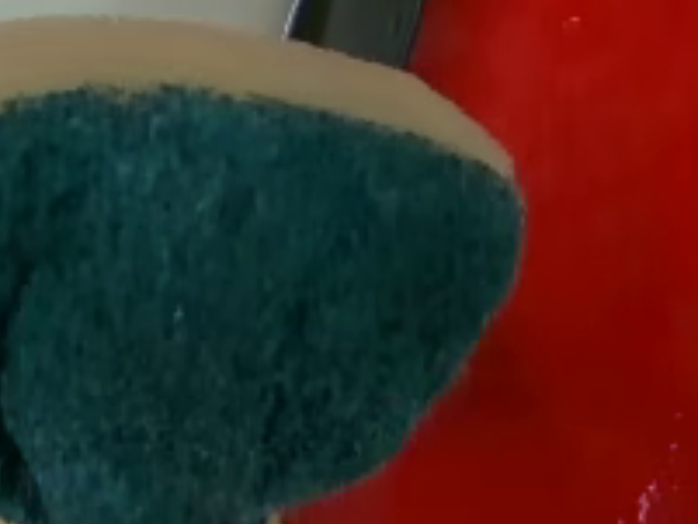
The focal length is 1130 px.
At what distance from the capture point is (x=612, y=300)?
0.210 m

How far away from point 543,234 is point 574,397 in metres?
0.029

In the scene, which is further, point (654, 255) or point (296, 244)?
point (654, 255)

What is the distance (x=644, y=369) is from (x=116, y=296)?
15.3 centimetres

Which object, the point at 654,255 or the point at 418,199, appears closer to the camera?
the point at 418,199

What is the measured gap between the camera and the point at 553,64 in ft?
0.666

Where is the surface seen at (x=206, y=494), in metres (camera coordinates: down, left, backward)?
(0.017, 0.011, -0.082)

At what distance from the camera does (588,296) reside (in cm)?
20.8

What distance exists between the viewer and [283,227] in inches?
3.13

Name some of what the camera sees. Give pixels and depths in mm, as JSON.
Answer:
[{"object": "red tray", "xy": [671, 154], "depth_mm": 211}]

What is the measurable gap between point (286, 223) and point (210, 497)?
2.1cm

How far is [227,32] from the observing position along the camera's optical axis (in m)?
0.182

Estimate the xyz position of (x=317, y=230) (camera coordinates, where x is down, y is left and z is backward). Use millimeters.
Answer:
(-2, 2, -81)

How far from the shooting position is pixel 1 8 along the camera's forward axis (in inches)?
6.83

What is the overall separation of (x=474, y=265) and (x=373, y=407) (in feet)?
0.043

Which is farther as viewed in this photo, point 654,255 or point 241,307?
point 654,255

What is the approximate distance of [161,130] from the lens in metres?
0.074

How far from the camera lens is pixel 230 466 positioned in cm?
8.3
